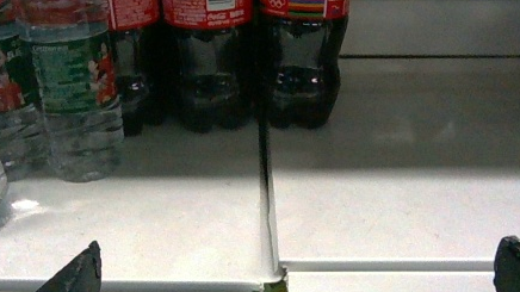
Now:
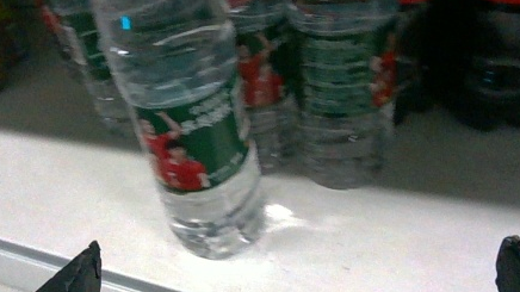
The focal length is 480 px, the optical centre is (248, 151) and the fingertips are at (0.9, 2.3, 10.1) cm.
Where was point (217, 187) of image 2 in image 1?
out of view
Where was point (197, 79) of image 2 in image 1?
out of view
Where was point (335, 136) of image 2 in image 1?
[68, 130]
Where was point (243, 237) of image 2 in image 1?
out of view
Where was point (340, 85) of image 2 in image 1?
[65, 84]
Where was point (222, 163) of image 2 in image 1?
out of view
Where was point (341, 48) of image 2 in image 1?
[61, 52]
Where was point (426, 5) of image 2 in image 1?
[138, 32]
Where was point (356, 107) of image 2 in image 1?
[81, 103]
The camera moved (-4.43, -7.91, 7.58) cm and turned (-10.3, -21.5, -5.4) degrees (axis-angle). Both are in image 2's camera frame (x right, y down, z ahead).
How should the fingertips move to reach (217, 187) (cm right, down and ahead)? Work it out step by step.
In image 1: out of view, so can't triangulate
Depth ~ 25.5 cm
Right of the camera = (x - centre x) * depth / focal length = (217 - 248) * 25.5 / 480 = -1.6 cm
Down from the camera = (y - centre y) * depth / focal length = (187 - 151) * 25.5 / 480 = 1.9 cm
From the fingertips = (right, down, depth) - fingertips = (-1.6, 1.9, 25.5) - (0.9, 2.3, 10.1) = (-2.5, -0.4, 15.4) cm
Would the fingertips close on that exact spot? no
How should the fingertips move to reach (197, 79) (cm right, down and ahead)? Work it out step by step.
In image 1: out of view, so can't triangulate
Depth ~ 22.0 cm
Right of the camera = (x - centre x) * depth / focal length = (197 - 248) * 22.0 / 480 = -2.3 cm
Down from the camera = (y - centre y) * depth / focal length = (79 - 151) * 22.0 / 480 = -3.3 cm
From the fingertips = (right, down, depth) - fingertips = (-2.3, -3.3, 22.0) - (0.9, 2.3, 10.1) = (-3.2, -5.6, 11.9) cm
Would the fingertips close on that exact spot? no
